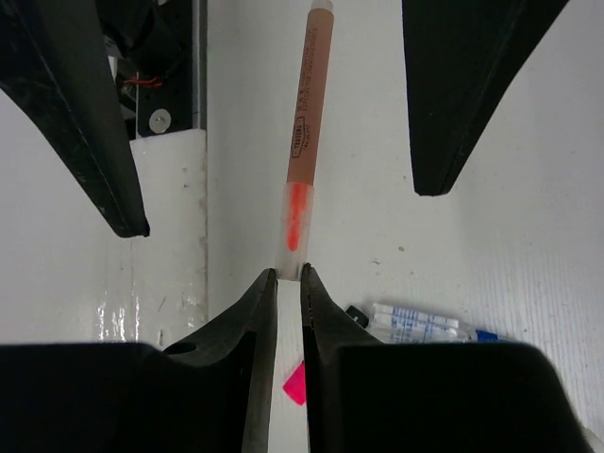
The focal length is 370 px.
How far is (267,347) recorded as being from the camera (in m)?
0.106

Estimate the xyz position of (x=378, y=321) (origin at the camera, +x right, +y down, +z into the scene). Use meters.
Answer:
(0.070, 0.086, 0.350)

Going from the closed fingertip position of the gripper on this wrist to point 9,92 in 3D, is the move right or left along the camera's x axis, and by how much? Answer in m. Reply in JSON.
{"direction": "left", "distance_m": 0.051}

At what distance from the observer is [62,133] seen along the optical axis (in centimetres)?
7.7

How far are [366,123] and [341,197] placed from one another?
81mm

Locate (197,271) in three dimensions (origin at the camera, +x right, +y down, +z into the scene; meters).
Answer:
(-0.116, 0.046, 0.408)

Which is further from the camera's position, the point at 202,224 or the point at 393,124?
the point at 202,224

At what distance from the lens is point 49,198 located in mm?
478

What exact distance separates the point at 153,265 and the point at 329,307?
14.48 inches

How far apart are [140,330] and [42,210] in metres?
0.216

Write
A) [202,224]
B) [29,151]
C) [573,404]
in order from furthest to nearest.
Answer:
[29,151] > [202,224] > [573,404]

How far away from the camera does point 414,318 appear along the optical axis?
34.3cm

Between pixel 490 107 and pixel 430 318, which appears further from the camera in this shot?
pixel 430 318

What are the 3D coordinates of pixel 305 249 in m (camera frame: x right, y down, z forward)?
(0.001, 0.008, 0.152)

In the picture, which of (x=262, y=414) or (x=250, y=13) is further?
(x=250, y=13)

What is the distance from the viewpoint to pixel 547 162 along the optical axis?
334 millimetres

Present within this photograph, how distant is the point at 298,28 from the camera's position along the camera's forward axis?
1.367 feet

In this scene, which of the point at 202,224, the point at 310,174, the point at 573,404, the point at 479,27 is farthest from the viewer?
the point at 202,224

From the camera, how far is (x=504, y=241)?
334 millimetres

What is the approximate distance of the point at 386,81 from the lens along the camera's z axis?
1.255ft

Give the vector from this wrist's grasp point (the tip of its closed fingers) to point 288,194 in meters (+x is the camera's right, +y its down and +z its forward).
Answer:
(-0.001, -0.033, 0.001)

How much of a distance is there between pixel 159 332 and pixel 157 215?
13.2 cm

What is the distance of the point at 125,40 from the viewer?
360 millimetres

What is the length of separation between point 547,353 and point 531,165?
0.543 ft

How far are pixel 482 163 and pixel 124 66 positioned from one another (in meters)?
0.439

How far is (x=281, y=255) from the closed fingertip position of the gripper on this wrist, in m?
0.010

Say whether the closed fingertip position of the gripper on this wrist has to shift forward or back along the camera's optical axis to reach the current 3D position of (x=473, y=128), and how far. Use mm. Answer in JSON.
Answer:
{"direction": "back", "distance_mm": 47}
